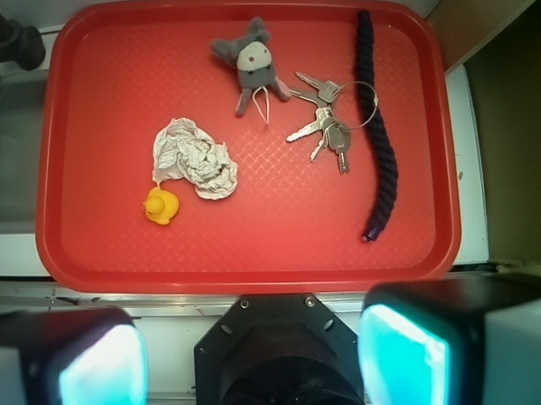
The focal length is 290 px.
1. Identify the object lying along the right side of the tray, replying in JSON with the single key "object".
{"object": "dark navy rope"}
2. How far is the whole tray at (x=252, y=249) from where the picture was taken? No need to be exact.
29 centimeters
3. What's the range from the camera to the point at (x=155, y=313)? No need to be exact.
28 centimeters
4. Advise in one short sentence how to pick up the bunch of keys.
Grip the keys firmly where they bunch together and lift slowly, making sure the ring doesn't snag on the rope.
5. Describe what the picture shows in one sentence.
A red tray holds a small grey plush animal, a bunch of keys on a ring, a length of dark rope, a crumpled piece of paper and a yellow rubber duck, with a gripper visible at the bottom of the view.
